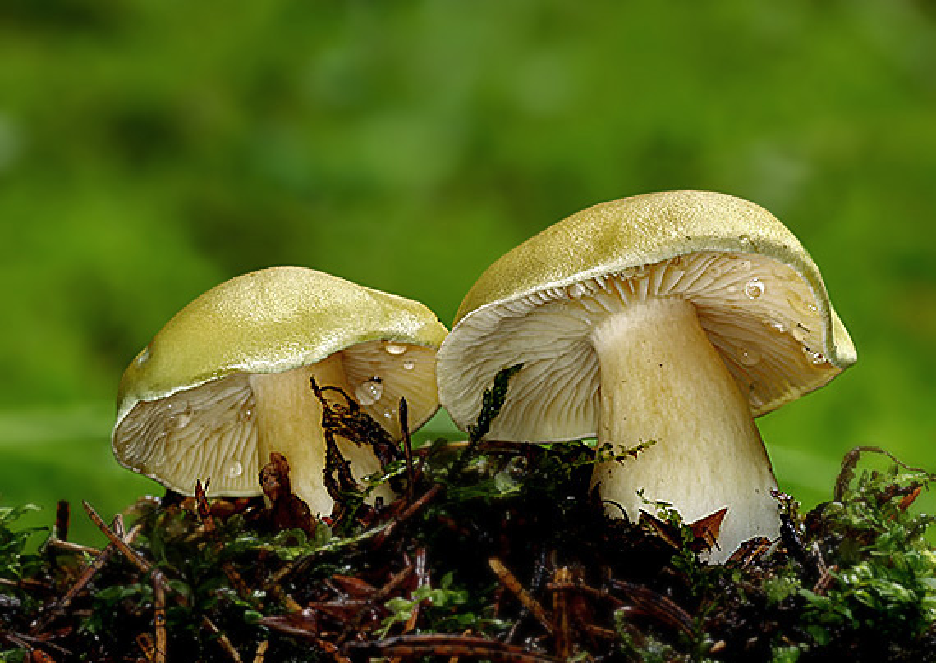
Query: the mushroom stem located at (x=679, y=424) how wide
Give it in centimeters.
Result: 2.5 centimeters, roughly.
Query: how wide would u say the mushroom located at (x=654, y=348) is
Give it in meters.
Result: roughly 0.062 meters
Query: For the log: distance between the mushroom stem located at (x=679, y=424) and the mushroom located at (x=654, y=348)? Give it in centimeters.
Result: 1.3 centimeters
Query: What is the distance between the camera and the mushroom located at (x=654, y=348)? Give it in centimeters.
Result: Somewhere near 20.0 centimeters.
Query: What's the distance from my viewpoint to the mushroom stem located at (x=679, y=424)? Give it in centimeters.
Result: It's 19.6 centimeters away.
